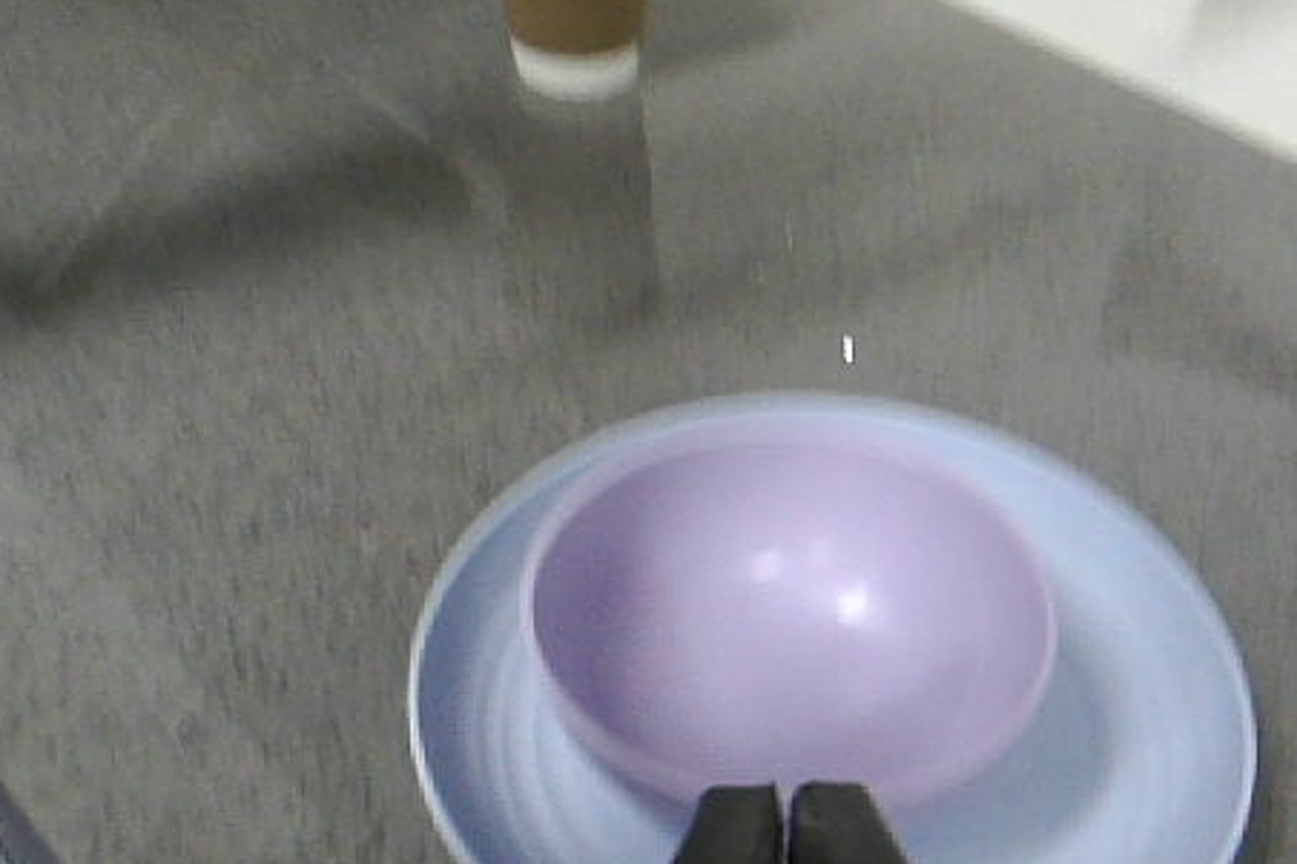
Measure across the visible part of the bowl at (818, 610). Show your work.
Physical size: about 13.4 cm
Edges: (523, 602), (1053, 617)
Size in pixels = sqrt((1053 - 523)^2 + (617 - 602)^2) = 530 px
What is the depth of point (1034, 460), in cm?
45.2
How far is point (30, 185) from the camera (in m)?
0.560
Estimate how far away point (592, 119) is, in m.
0.638
